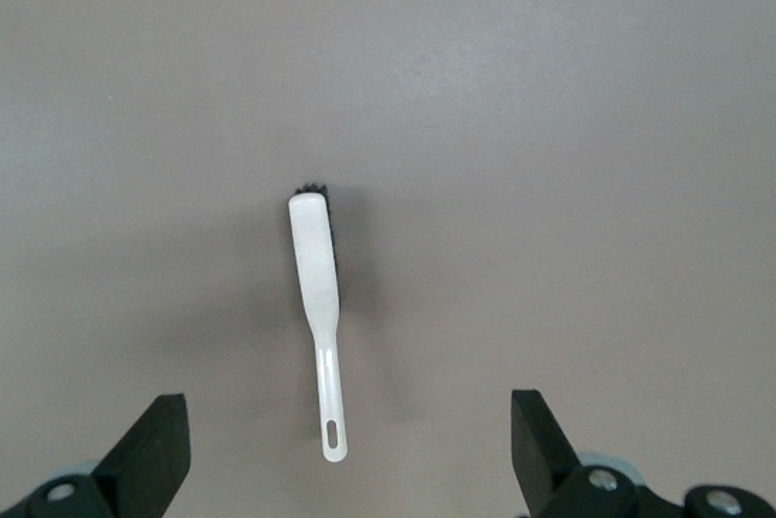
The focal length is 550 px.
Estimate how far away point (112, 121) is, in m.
0.597
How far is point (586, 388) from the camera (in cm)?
63.7
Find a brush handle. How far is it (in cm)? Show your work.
Position in the image: (328, 354)
Edges: (323, 337), (336, 461)
Apparent size = sqrt((336 - 323)**2 + (461 - 337)**2) = 125 px
Real size ~ 12.6 cm
Distance = focal length * real size / apparent size = 550 * 12.6 / 125 = 55.4 cm
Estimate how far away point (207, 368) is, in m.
0.638
